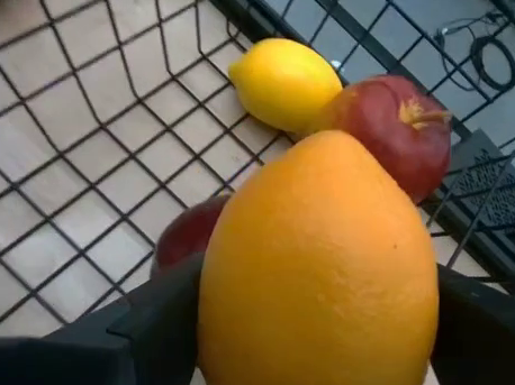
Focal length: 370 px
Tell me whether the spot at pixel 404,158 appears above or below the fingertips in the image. above
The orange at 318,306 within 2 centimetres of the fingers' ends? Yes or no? no
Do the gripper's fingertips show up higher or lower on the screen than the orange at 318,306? higher
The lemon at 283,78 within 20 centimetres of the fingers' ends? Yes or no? yes
